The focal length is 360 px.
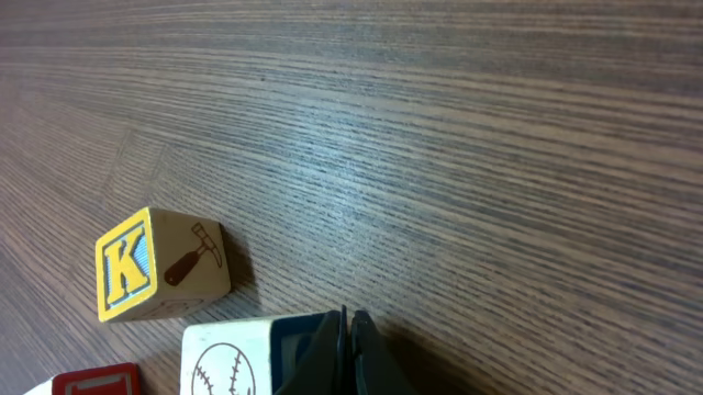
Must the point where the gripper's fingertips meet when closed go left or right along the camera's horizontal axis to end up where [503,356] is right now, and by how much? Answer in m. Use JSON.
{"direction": "right", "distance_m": 0.038}

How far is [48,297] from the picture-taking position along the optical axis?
0.184m

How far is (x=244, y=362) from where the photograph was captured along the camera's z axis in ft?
0.273

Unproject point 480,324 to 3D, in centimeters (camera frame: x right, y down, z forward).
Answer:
(3.4, 3.3, 9.0)

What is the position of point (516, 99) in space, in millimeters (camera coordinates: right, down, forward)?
(47, -27, 98)

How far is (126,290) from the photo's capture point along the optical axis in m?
0.111

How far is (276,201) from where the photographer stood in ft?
0.424

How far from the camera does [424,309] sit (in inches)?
3.83

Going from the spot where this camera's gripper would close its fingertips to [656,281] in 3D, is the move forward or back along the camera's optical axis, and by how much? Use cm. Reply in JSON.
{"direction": "back", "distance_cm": 1.8}

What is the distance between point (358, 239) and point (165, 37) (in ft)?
0.527

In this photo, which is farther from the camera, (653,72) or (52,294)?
(52,294)

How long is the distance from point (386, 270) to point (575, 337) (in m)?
0.048

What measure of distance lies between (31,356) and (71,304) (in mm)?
38

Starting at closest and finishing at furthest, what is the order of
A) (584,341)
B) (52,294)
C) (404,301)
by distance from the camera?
(584,341), (404,301), (52,294)

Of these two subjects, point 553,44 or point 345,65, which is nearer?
point 553,44

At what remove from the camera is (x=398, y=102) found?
11.5cm

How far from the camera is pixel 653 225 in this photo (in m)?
0.079

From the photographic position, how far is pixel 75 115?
21.6 cm

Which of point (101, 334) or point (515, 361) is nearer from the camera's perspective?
point (515, 361)

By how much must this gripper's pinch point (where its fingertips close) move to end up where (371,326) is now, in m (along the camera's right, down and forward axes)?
(0.006, -0.005, -0.014)

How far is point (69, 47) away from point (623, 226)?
320 mm

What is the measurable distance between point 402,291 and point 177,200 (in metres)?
0.107

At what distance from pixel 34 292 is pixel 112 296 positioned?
12.6 centimetres

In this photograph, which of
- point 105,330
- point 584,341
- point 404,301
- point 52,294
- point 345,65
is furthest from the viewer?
point 52,294

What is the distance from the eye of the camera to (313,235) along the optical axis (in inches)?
4.68

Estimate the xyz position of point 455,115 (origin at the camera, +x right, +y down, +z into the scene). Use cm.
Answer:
(3.2, -2.4, 10.5)

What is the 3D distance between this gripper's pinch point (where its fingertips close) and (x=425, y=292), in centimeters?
2.3
